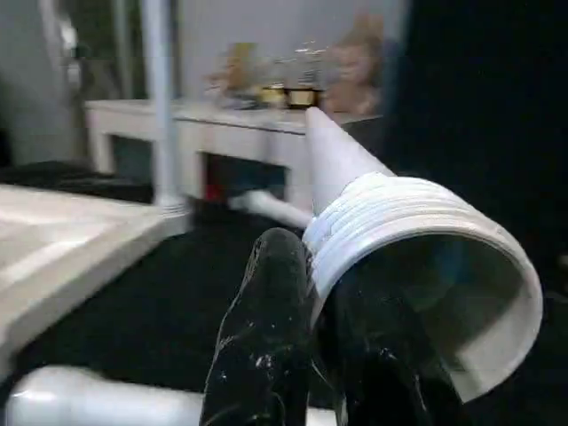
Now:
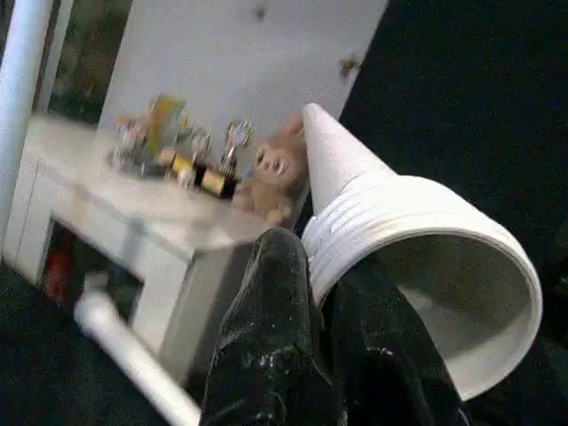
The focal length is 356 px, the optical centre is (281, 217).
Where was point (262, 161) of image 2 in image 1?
[341, 61]
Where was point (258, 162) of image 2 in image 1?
[338, 63]
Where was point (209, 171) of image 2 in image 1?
[296, 88]
